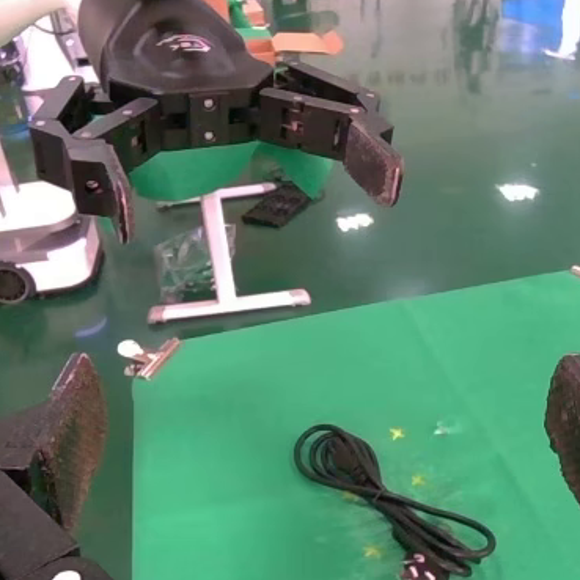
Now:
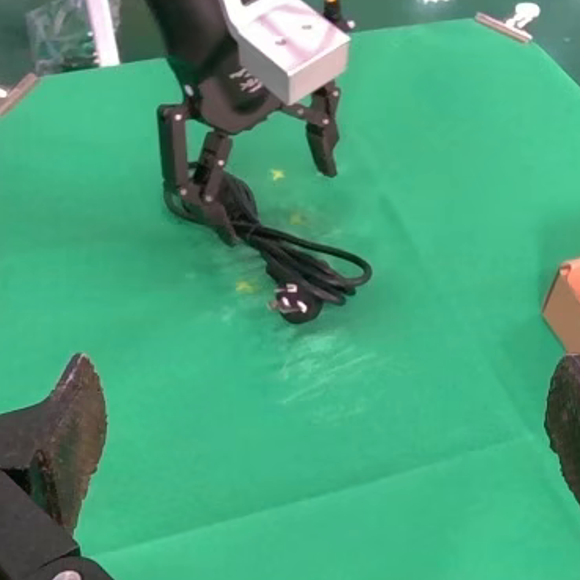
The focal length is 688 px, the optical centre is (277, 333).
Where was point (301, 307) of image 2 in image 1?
[428, 578]
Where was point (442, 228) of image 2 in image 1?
[560, 489]
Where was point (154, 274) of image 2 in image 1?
[287, 537]
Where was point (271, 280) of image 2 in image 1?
[397, 546]
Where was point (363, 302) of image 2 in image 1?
[488, 571]
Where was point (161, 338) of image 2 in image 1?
out of view
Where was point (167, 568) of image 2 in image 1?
out of view
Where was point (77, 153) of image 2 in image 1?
[216, 413]
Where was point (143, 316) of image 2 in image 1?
out of view
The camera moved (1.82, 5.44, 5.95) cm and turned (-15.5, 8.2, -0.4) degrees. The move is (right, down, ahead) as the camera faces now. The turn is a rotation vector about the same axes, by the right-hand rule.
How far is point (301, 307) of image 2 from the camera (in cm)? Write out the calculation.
In image 1: (428, 578)
Lens distortion: small
Corrected for the turn = (428, 578) rotated by (15.5, -8.2, 0.4) degrees = (320, 380)
Shift in y = 380 - 307 = 73 px
Pixels from centre = 380 - 333 = 47 px
Depth = (focal length * move down - pixels from centre * move ahead) / shift = (688 * 5.44 - 47 * 5.95) / 73 = (3742.72 - 279.65) / 73 = 3463.07 / 73 = 47.4 cm
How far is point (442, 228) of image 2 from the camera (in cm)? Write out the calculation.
In image 1: (560, 489)
Lens distortion: small
Corrected for the turn = (560, 489) rotated by (15.5, -8.2, 0.4) degrees = (445, 299)
Shift in y = 299 - 228 = 71 px
Pixels from centre = 299 - 333 = -34 px
Depth = (focal length * move down - pixels from centre * move ahead) / shift = (688 * 5.44 - (-34) * 5.95) / 71 = (3742.72 - (-202.3)) / 71 = 3945.02 / 71 = 55.6 cm
